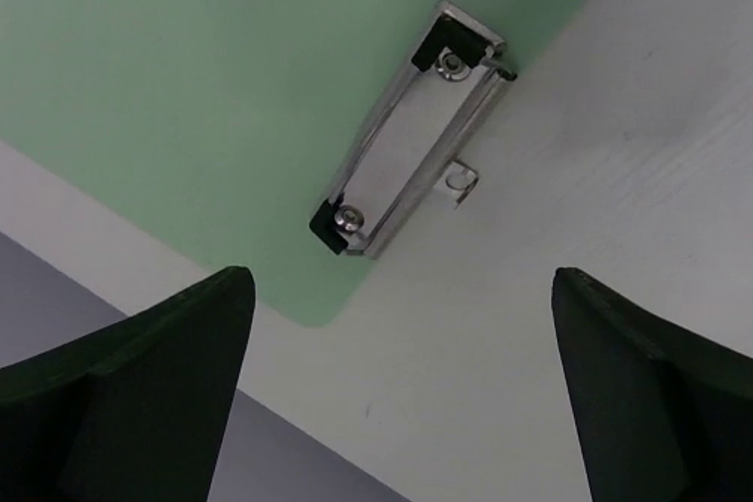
Does dragging the green board located at (178, 26) leftward take it away from the middle of the image?
yes
Is the horizontal gap from the green board located at (178, 26) to the right edge bigger than half the image width?
yes
